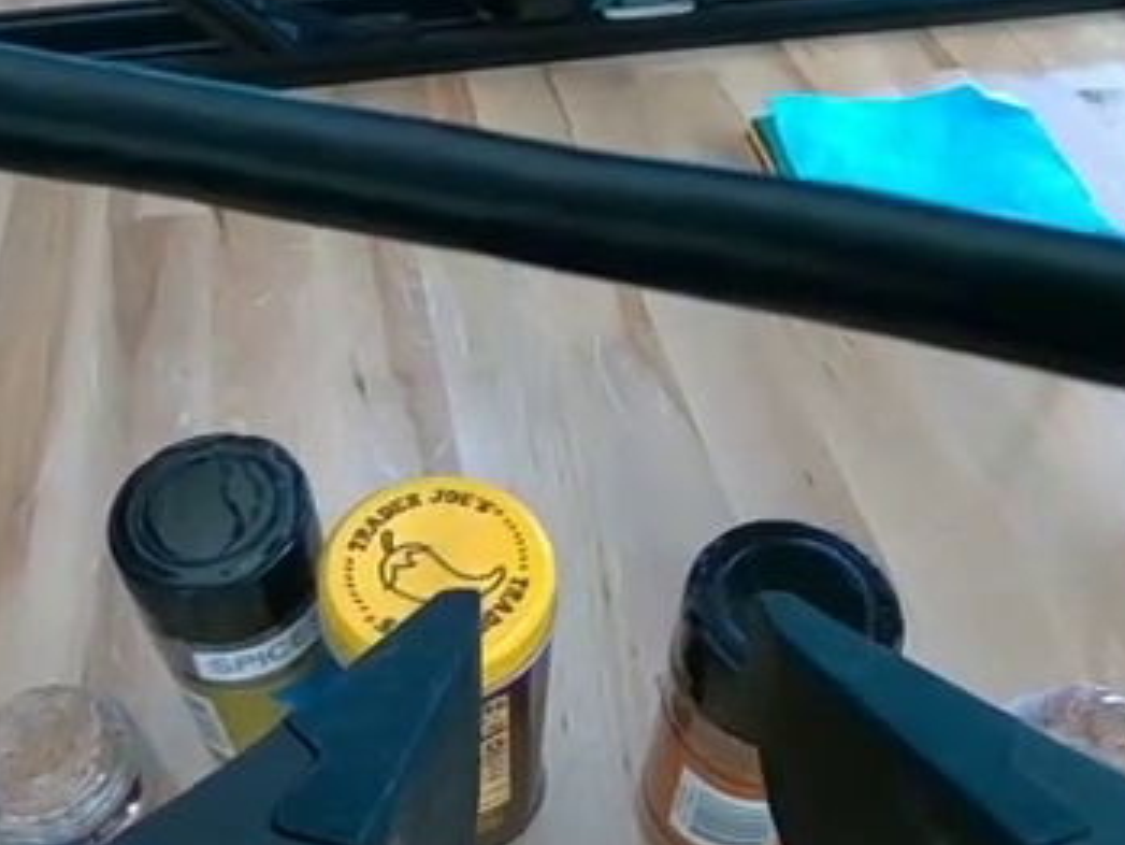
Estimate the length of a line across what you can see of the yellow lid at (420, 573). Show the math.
Real size ~ 4.8 cm
Edges: (322, 555), (554, 598)
Size in pixels = sqrt((554 - 322)**2 + (598 - 555)**2) = 236 px
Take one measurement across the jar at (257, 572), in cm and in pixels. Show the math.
Real size ~ 4.2 cm
Edges: (147, 628), (317, 543)
Size in pixels = sqrt((317 - 147)**2 + (628 - 543)**2) = 190 px
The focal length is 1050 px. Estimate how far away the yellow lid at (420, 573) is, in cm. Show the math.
Distance from the camera = focal length * real size / size in pixels = 1050 * 4.8 / 236 = 21.4 cm
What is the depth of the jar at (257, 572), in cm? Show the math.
Distance from the camera = focal length * real size / size in pixels = 1050 * 4.2 / 190 = 23.2 cm
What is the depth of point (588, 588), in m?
0.34
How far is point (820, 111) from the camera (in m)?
0.49
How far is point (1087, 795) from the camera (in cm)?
6.4
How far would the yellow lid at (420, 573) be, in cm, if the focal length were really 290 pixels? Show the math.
Distance from the camera = focal length * real size / size in pixels = 290 * 4.8 / 236 = 5.9 cm
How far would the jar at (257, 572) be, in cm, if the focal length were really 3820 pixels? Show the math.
Distance from the camera = focal length * real size / size in pixels = 3820 * 4.2 / 190 = 84.4 cm
